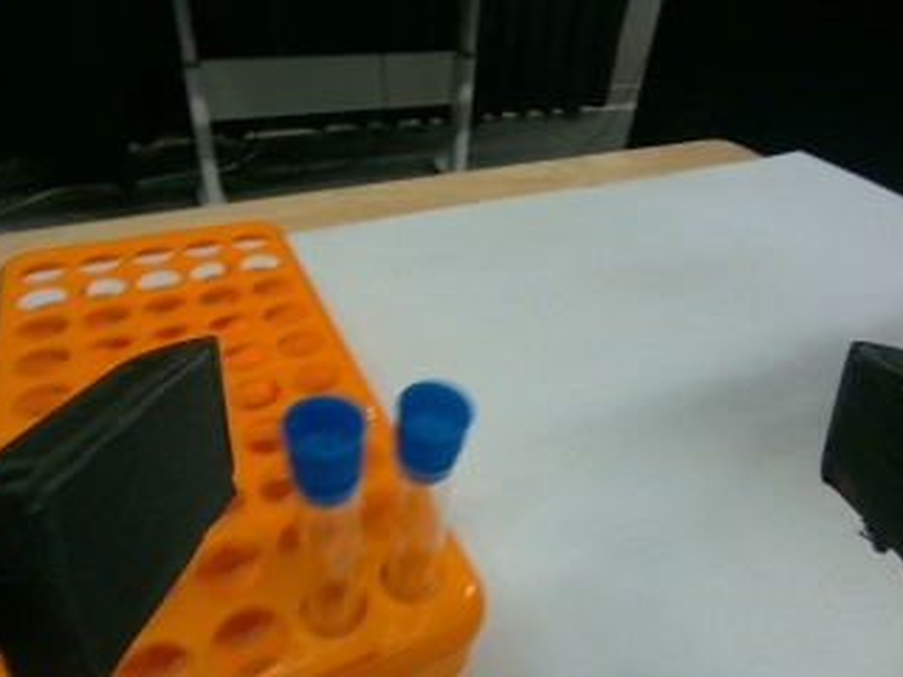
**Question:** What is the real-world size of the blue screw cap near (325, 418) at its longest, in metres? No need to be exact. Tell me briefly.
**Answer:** The maximum extent of the blue screw cap near (325, 418) is roughly 0.02 meters.

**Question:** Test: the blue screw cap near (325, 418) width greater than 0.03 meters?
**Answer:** No.

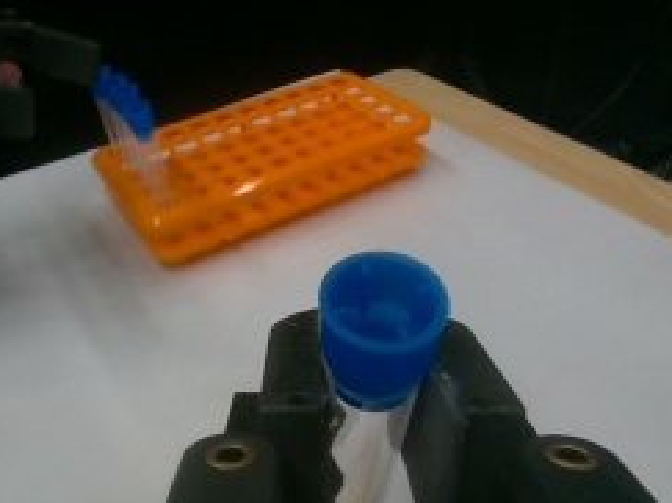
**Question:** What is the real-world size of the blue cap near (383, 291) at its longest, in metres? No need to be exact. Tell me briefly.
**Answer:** The maximum extent of the blue cap near (383, 291) is roughly 0.02 meters.

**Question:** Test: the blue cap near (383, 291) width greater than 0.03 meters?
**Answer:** No.

